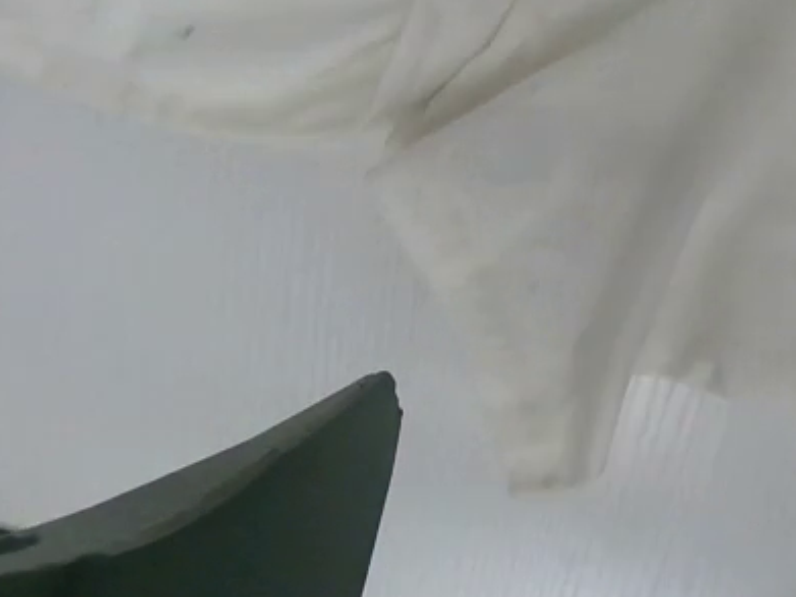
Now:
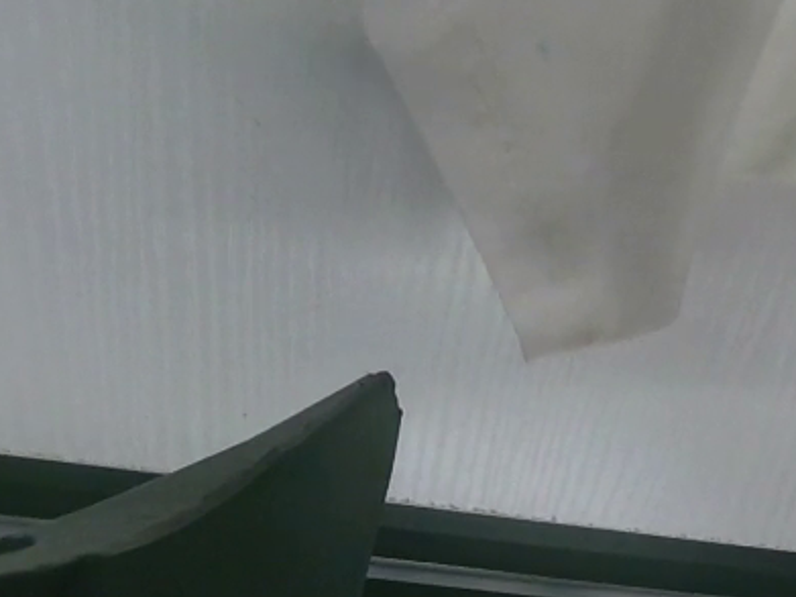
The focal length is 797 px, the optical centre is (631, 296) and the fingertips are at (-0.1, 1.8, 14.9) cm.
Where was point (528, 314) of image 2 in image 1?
[513, 462]
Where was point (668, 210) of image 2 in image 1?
[603, 399]
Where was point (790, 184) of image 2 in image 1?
[681, 387]
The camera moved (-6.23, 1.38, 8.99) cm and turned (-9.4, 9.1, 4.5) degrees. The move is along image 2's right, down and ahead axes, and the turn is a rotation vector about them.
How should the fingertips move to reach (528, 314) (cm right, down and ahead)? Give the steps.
Match in image 1: (513, 462)
Lens distortion: small
Corrected for the turn = (513, 462) rotated by (9.4, -9.1, -4.5) degrees = (392, 346)
Disparity in x = 392 - 528 = -136 px
Pixels from centre = 392 - 631 = -239 px
Depth = (focal length * move right - pixels from centre * move ahead) / disparity = (797 * (-6.23) - (-239) * 8.99) / (-136) = (-4965.31 - (-2148.61)) / (-136) = -2816.7 / (-136) = 20.7 cm
Right of the camera = (x - centre x) * depth / focal length = (528 - 631) * 20.7 / 797 = -2.7 cm
Down from the camera = (y - centre y) * depth / focal length = (314 - 296) * 20.7 / 797 = 0.5 cm
From the fingertips = (right, down, depth) - fingertips = (-2.7, 0.5, 20.7) - (-0.1, 1.8, 14.9) = (-2.6, -1.3, 5.8) cm
Is that point where the fingertips would close? no
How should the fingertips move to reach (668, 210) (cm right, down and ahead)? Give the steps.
Match in image 1: (603, 399)
Lens distortion: small
Corrected for the turn = (603, 399) rotated by (9.4, -9.1, -4.5) degrees = (478, 275)
Disparity in x = 478 - 668 = -190 px
Pixels from centre = 478 - 631 = -153 px
Depth = (focal length * move right - pixels from centre * move ahead) / disparity = (797 * (-6.23) - (-153) * 8.99) / (-190) = (-4965.31 - (-1375.47)) / (-190) = -3589.84 / (-190) = 18.9 cm
Right of the camera = (x - centre x) * depth / focal length = (668 - 631) * 18.9 / 797 = 0.9 cm
Down from the camera = (y - centre y) * depth / focal length = (210 - 296) * 18.9 / 797 = -2.0 cm
From the fingertips = (right, down, depth) - fingertips = (0.9, -2.0, 18.9) - (-0.1, 1.8, 14.9) = (1.0, -3.8, 4.0) cm
Is that point where the fingertips would close? no
